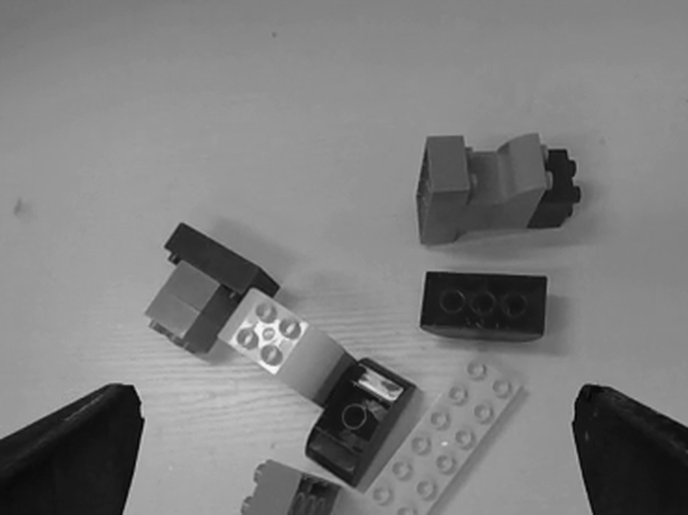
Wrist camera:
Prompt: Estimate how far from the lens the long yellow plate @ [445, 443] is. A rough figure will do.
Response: about 0.36 meters

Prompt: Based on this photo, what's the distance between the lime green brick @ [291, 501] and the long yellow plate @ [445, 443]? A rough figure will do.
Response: about 0.09 meters

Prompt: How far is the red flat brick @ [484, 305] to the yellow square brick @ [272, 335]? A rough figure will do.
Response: about 0.11 meters

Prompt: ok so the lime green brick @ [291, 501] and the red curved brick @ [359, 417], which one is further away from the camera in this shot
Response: the red curved brick

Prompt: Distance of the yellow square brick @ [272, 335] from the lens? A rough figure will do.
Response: about 0.36 meters

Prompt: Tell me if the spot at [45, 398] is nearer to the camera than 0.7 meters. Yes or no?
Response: yes

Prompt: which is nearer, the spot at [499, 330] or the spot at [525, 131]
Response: the spot at [499, 330]

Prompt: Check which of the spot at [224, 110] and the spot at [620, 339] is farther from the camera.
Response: the spot at [224, 110]

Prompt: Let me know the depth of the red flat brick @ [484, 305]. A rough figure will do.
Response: about 0.38 meters

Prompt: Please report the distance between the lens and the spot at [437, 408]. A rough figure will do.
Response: about 0.37 meters

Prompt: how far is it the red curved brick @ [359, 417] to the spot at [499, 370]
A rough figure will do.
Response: about 0.07 meters

